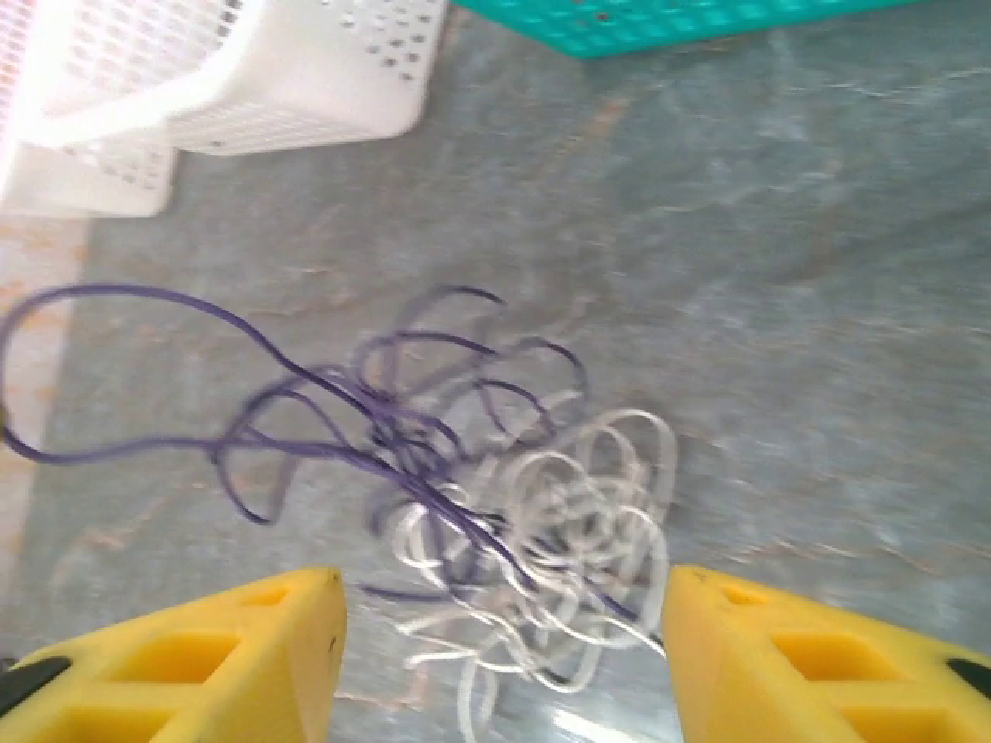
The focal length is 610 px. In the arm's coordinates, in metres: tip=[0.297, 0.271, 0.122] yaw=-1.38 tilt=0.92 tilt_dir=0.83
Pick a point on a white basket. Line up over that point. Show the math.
White basket: pixel (236, 76)
Where the gripper would land: (729, 555)
Gap right in the image ≈ -0.112 m
Gap up in the image ≈ 0.152 m
Image right, in the arm's axes = (cos(yaw), sin(yaw)) = (cos(-1.38), sin(-1.38)) = (0.190, -0.982)
Image up, in the arm's axes = (-sin(yaw), cos(yaw)) = (0.982, 0.190)
Move = gap right × image right + gap up × image up = -0.112 × (0.190, -0.982) + 0.152 × (0.982, 0.190) = (0.128, 0.139) m
Goal = tip + move = (0.297, 0.271) + (0.128, 0.139) = (0.425, 0.410) m
Distance to move = √(0.128² + 0.139²) = 0.189 m
Lined up before the move (within 0.02 m)? 0.189 ≥ 0.02, so no
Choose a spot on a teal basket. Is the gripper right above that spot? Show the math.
Teal basket: pixel (576, 27)
Where the gripper would land: (729, 555)
Gap right in the image ≈ -0.024 m
Gap up in the image ≈ 0.171 m
Image right, in the arm's axes = (cos(yaw), sin(yaw)) = (cos(-1.38), sin(-1.38)) = (0.190, -0.982)
Image up, in the arm's axes = (-sin(yaw), cos(yaw)) = (0.982, 0.190)
Move = gap right × image right + gap up × image up = -0.024 × (0.190, -0.982) + 0.171 × (0.982, 0.190) = (0.163, 0.056) m
Goal = tip + move = (0.297, 0.271) + (0.163, 0.056) = (0.460, 0.327) m
Distance to move = √(0.163² + 0.056²) = 0.172 m
Lined up (within 0.02 m)? 0.172 ≥ 0.02, so no
